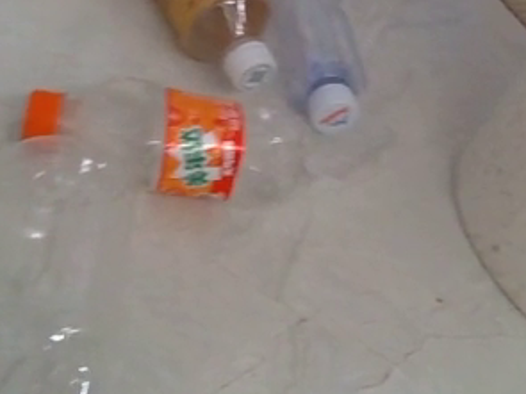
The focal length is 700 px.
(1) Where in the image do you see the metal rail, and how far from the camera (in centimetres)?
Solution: not in this picture
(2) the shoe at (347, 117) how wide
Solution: not found
(3) For a two-finger grasp, how wide is the orange-label bottle at (175, 143)?
Solution: 4.2 cm
